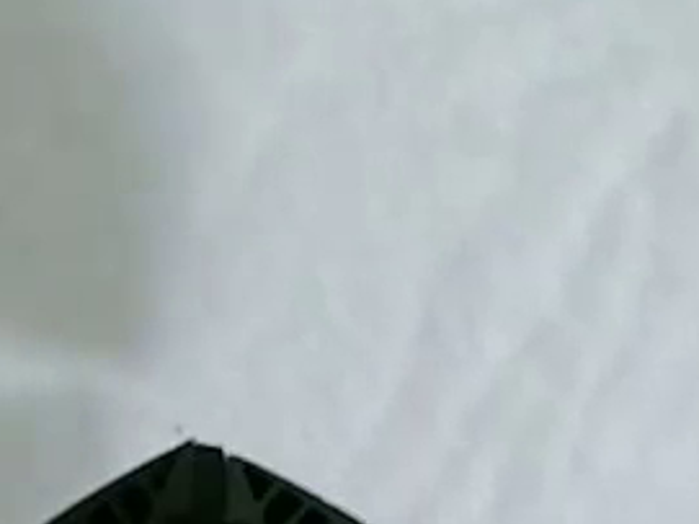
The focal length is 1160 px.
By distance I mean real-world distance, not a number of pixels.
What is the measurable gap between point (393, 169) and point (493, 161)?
0.01 m

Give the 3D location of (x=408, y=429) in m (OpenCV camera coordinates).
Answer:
(0.007, 0.020, 0.137)

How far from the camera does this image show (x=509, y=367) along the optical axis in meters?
0.13

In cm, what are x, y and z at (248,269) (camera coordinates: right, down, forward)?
(-1.1, 0.1, 12.7)

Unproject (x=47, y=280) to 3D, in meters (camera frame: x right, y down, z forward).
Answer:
(-0.033, 0.002, 0.125)

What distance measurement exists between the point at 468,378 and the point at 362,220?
0.02 meters

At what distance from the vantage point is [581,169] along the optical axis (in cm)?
12.4

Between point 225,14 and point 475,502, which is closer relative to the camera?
point 225,14

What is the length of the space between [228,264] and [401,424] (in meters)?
0.03

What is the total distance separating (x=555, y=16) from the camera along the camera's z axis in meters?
0.12

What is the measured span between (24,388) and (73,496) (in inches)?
0.62

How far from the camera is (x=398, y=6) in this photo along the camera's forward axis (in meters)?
0.12

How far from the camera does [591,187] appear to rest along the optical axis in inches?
4.93

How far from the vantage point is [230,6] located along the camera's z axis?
0.11m

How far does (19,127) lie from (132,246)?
0.056 ft

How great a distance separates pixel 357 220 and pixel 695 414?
0.156ft

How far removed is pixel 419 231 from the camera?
126 mm

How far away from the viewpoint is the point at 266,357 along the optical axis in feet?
0.43

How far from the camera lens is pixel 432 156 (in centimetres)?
12.3
